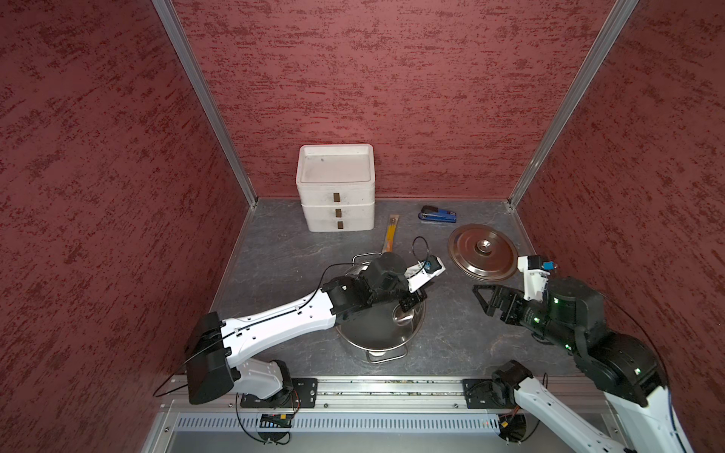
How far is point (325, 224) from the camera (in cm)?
108.4
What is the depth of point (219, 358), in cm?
39.6
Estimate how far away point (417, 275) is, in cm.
57.7
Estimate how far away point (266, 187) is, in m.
1.23
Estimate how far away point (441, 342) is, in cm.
84.8
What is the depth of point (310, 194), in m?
0.96
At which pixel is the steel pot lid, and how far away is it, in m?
(483, 252), 1.038 m
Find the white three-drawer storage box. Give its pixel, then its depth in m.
(335, 184), 0.931 m
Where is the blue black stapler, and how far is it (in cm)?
(433, 214), 114.9 cm
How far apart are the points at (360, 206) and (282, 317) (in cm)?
60.4
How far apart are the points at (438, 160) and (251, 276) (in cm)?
84.5
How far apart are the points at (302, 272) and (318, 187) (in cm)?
32.0
